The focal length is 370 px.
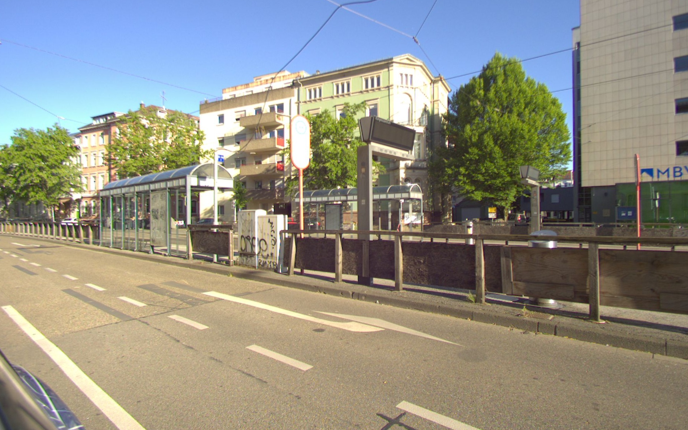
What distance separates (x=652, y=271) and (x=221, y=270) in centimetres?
836

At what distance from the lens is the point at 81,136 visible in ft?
229

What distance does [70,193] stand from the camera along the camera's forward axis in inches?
2427

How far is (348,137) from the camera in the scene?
37798 mm

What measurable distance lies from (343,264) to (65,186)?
2472 inches

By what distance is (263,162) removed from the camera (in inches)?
1682

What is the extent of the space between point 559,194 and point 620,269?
226 ft

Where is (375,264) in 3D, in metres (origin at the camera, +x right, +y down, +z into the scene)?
(0.58, 0.88, 6.80)

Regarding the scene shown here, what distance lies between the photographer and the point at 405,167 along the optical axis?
3442cm

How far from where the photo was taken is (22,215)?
2751 inches

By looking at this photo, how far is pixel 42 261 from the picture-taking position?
42.2 ft

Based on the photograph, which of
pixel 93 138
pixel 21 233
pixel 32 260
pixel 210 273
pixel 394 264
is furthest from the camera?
pixel 93 138

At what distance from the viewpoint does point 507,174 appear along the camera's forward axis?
29412 mm

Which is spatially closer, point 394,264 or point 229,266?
point 394,264

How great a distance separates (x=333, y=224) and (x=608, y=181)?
25.9 m

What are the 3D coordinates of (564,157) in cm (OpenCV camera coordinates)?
(1941, -493, 3277)

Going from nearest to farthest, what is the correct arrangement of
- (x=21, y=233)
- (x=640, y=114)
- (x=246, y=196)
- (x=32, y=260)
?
(x=32, y=260)
(x=21, y=233)
(x=640, y=114)
(x=246, y=196)

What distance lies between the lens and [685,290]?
161 inches

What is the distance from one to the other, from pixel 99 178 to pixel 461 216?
55.3 meters

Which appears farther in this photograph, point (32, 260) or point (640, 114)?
point (640, 114)

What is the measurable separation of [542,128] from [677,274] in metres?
30.2

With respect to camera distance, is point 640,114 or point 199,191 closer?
point 199,191

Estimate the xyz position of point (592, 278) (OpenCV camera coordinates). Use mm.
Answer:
(3102, 773, 4678)
